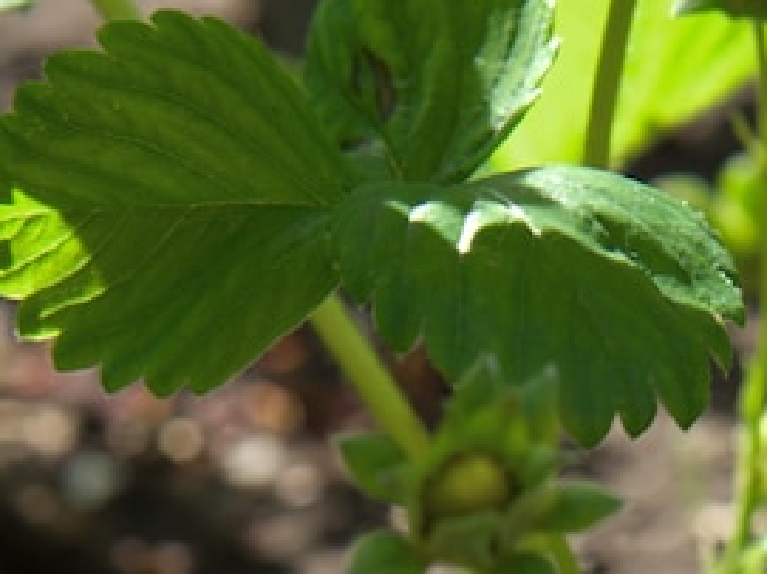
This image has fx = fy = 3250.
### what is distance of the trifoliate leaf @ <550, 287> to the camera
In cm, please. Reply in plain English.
21.8 cm or so.

